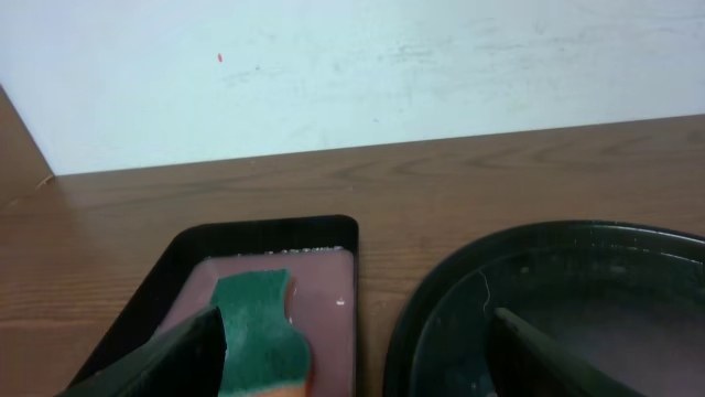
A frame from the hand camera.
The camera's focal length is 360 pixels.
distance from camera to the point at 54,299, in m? I'd estimate 0.357 m.
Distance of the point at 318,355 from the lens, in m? It's 0.272 m away.
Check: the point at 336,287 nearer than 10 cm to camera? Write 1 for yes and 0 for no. 0
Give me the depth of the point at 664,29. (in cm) Somewhere near 53.3 cm.
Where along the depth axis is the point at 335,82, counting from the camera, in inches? I'd estimate 21.7 in.
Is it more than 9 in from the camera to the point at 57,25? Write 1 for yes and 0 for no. 1
